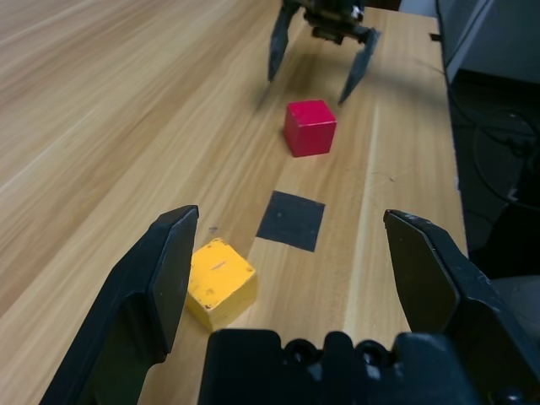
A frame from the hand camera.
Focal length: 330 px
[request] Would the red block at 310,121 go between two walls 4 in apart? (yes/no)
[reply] yes
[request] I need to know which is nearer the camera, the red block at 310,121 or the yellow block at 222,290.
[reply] yellow block
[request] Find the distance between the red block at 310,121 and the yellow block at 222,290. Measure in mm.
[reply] 185
